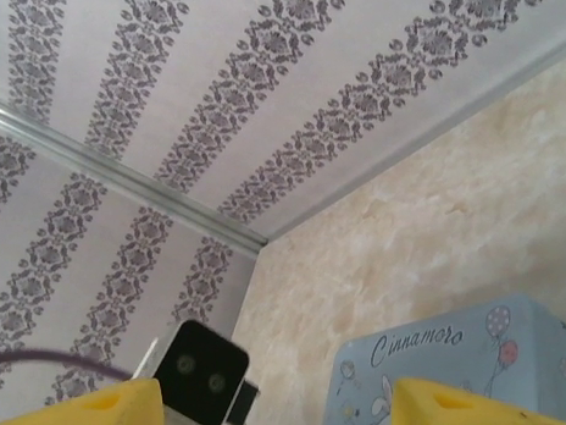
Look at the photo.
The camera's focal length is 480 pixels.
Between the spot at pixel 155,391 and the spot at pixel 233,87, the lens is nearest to the spot at pixel 155,391.
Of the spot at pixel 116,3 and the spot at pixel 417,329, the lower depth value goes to the spot at pixel 417,329.
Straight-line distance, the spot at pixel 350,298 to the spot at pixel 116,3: 443mm.
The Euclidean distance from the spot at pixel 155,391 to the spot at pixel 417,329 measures 247mm.
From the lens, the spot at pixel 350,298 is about 550mm away.
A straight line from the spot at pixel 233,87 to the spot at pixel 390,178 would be 237mm long.
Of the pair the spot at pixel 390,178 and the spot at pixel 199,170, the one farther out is the spot at pixel 199,170.
